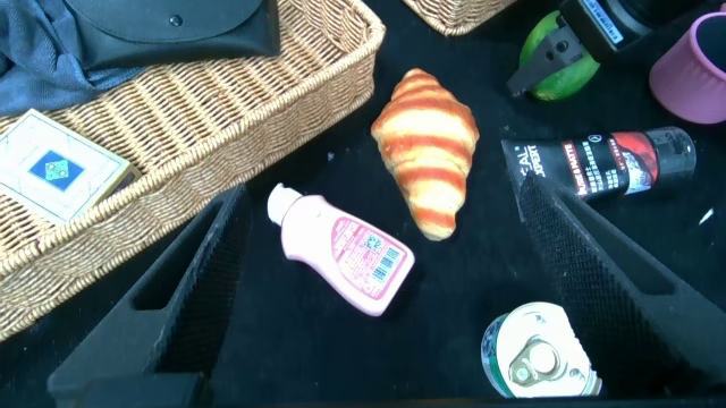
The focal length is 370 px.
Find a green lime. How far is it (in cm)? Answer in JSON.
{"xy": [565, 81], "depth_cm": 30.8}
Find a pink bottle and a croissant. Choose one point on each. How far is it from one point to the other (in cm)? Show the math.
Pink bottle: pixel (354, 254), depth ~ 24.9 cm
Croissant: pixel (424, 132), depth ~ 27.3 cm
Offset across the image ~ 10.2 cm
Depth offset = 27.3 - 24.9 = 2.4 cm
Distance = sqrt(offset across the image**2 + depth offset**2) = sqrt(10.2**2 + 2.4**2) = 10.5 cm
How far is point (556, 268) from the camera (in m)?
0.099
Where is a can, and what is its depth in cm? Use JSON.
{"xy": [535, 362], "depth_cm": 22.5}
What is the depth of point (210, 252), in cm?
8.6
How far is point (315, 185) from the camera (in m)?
0.299
